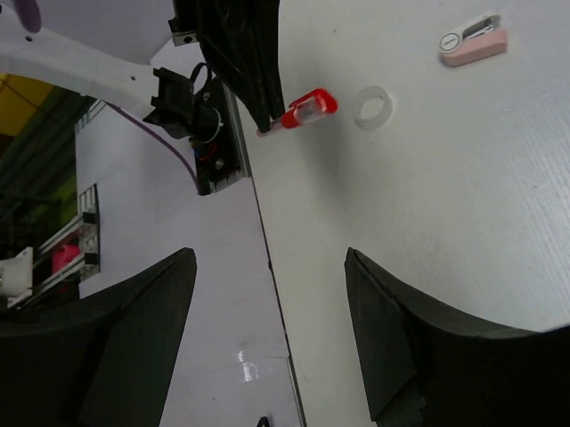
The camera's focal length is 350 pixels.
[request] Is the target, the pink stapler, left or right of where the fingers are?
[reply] right
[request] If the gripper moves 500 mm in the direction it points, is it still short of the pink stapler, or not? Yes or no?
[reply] no
